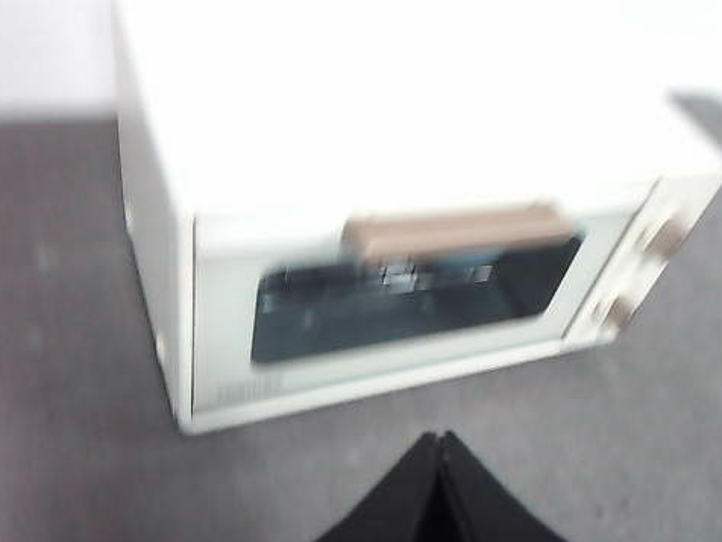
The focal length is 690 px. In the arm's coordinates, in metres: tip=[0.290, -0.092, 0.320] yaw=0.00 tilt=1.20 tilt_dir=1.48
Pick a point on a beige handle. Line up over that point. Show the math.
Beige handle: at (522, 226)
Spot straight below the gripper: below the image
Offset right in the image ~ 0.074 m
Offset up in the image ~ 0.251 m
Image right, in the arm's axes = (cos(yaw), sin(yaw)) = (cos(0.00), sin(0.00)) = (1.000, 0.000)
Image up, in the arm's axes = (-sin(yaw), cos(yaw)) = (0.000, 1.000)
Move = offset right * image right + offset up * image up = 0.074 * (1.000, 0.000) + 0.251 * (0.000, 1.000) = (0.074, 0.251) m
Target = tip + move = (0.290, -0.092) + (0.074, 0.251) = (0.364, 0.159) m
Distance to move = sqrt(0.074**2 + 0.251**2) = 0.262 m
Lined up before moving (within 0.02 m)? 0.262 >= 0.02, so no
